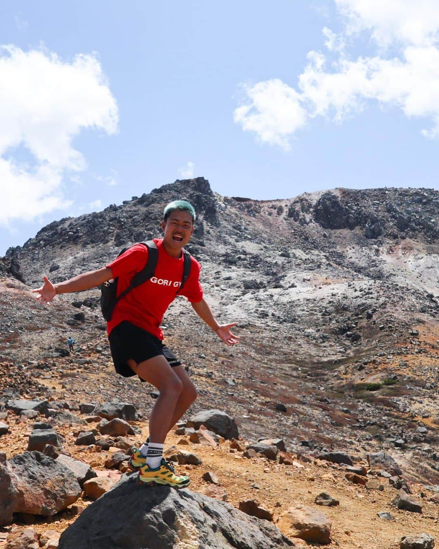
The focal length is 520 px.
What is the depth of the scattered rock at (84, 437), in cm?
821.9
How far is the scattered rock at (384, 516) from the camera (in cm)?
746.3
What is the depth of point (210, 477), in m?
6.914
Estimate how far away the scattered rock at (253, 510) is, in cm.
587.5
